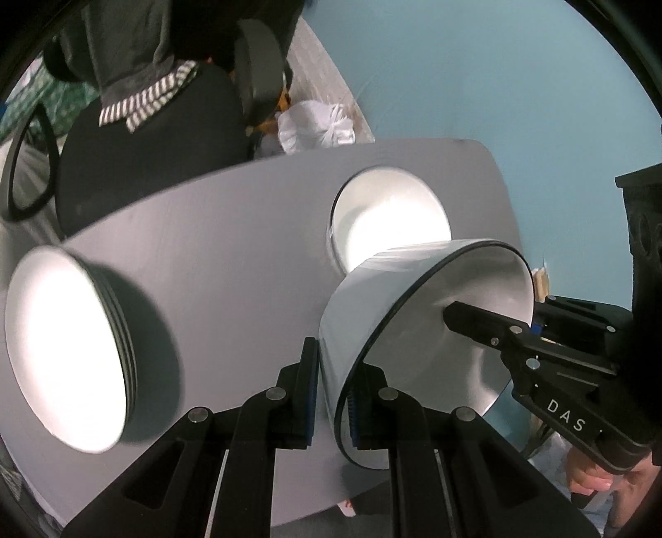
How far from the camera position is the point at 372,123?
0.543 meters

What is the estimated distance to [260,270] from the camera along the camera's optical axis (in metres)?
0.207

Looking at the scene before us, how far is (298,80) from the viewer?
2.471 feet

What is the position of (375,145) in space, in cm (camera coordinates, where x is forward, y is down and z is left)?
(24.5, -14.5, -4.8)

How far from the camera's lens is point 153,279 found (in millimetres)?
177

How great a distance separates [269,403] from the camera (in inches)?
2.75

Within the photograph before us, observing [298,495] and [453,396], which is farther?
[298,495]

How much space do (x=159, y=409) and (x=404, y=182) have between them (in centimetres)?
29.3

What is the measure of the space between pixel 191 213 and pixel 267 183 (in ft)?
0.236

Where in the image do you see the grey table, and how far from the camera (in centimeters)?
(232, 248), 20.0 centimeters

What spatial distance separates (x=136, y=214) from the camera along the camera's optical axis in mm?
171

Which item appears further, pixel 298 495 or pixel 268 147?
pixel 268 147

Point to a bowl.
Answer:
(414, 331)

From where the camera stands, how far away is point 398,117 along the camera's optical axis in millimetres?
462

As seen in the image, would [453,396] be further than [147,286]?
No

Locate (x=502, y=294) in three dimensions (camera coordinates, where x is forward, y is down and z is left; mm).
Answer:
(122, 9, -99)

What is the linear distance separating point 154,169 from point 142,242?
307 millimetres

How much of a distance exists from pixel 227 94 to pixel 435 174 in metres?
0.449

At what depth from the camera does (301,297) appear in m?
0.217
